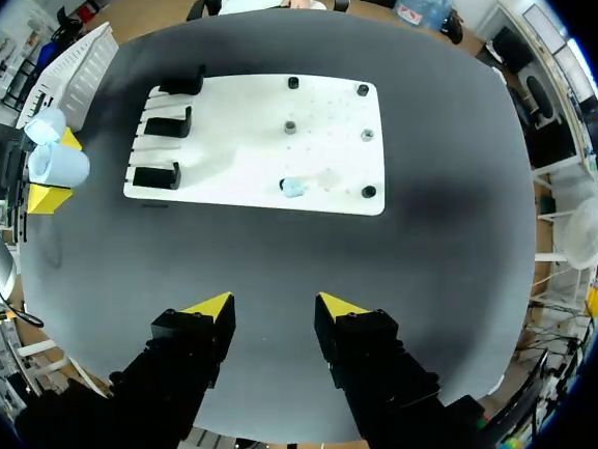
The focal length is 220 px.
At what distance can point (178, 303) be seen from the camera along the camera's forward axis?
20.5cm

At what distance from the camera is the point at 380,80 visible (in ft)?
0.740

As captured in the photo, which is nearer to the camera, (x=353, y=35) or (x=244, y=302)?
(x=244, y=302)

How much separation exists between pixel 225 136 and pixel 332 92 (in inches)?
5.09

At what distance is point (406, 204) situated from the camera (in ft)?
0.711

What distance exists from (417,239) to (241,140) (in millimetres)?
214

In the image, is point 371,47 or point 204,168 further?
point 371,47

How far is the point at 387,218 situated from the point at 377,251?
35 mm

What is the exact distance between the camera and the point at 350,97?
21.5 cm

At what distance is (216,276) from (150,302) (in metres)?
0.098

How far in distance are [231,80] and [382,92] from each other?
18.7 cm

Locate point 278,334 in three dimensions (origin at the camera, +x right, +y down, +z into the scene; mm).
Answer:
(-20, 114, 206)

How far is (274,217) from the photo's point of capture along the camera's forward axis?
0.212m

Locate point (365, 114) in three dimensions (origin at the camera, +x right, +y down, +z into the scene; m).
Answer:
(0.076, -0.121, 0.214)

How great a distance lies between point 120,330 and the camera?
20.0cm

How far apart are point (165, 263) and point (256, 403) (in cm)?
20.5

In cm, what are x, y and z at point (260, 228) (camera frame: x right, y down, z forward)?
(-3.7, 0.4, 21.1)

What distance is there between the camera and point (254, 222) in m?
0.211

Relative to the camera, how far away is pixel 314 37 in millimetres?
228

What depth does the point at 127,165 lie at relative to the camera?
211 mm

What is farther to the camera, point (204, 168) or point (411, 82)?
point (411, 82)
